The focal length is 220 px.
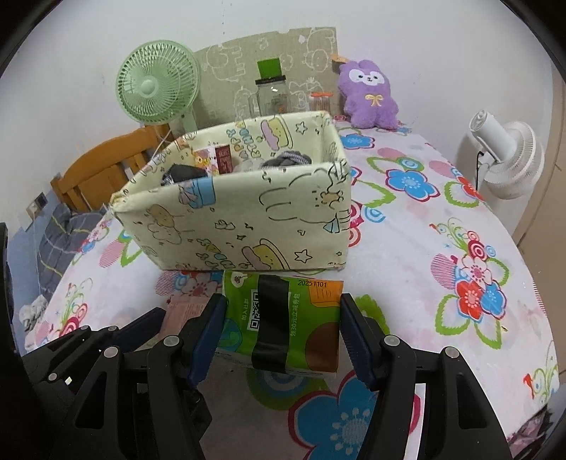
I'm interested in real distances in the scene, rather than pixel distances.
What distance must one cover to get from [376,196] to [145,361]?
0.271 m

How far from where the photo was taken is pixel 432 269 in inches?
6.40

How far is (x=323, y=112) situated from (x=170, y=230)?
20.2cm

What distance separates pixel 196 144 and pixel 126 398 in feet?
0.923

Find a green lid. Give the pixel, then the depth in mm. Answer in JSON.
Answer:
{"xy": [269, 68], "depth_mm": 370}

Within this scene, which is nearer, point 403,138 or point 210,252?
point 210,252

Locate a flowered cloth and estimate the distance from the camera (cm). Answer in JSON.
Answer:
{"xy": [442, 226], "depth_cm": 19.3}

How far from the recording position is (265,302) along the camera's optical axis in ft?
0.374

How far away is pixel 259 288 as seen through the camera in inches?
4.66

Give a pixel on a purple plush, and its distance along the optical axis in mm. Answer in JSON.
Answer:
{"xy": [368, 96], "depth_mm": 390}

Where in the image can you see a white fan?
(509, 159)

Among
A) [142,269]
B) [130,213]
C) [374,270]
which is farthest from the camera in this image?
[142,269]

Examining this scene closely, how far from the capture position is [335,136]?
14.7cm

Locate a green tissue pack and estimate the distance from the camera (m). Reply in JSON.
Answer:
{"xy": [279, 326], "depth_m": 0.106}

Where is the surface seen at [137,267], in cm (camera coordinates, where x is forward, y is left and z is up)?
(23.0, 18.0, -3.1)

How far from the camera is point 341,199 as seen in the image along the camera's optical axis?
0.128 m

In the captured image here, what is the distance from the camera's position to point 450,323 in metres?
0.125

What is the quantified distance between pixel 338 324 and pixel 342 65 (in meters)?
0.604

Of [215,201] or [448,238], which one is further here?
[448,238]

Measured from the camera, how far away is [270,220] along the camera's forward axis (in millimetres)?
145

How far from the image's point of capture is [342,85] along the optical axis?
1.379ft

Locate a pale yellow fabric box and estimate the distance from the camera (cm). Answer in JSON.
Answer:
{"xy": [248, 219], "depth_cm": 14.6}

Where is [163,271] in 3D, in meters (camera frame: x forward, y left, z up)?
(0.216, 0.130, -0.033)
